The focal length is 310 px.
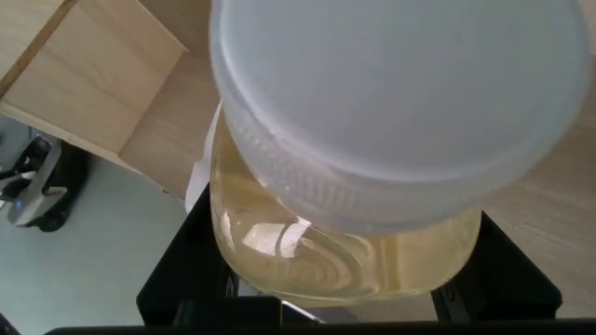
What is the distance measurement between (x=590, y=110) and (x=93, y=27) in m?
0.85

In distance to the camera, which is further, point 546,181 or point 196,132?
point 196,132

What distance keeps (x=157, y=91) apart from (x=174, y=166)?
25.1 centimetres

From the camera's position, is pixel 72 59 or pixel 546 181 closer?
pixel 546 181

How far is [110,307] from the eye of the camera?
1.45m

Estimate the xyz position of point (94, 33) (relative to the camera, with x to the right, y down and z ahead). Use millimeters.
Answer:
(-413, -276, 616)

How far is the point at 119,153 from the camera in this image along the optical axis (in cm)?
72.9

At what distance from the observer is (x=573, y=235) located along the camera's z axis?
345mm

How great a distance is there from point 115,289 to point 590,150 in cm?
177.9

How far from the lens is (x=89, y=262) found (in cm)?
161.5

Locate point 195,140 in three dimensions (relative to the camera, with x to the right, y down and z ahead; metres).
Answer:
(-0.215, -0.056, 0.645)

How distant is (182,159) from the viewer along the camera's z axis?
2.085 feet

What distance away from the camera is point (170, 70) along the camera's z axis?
77.3 centimetres

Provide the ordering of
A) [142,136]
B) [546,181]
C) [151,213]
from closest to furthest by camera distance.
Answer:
[546,181] < [142,136] < [151,213]

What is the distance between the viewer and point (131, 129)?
0.75 metres

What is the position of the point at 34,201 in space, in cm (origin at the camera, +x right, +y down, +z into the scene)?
(-150.4, 19.5, 173.4)

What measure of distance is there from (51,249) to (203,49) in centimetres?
173.4

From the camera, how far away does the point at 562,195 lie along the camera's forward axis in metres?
0.36

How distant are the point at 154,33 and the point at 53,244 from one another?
5.632ft

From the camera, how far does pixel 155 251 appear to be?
4.837 feet

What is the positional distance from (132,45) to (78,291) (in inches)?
58.22

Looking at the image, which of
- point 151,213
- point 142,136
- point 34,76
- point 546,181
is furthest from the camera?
point 151,213
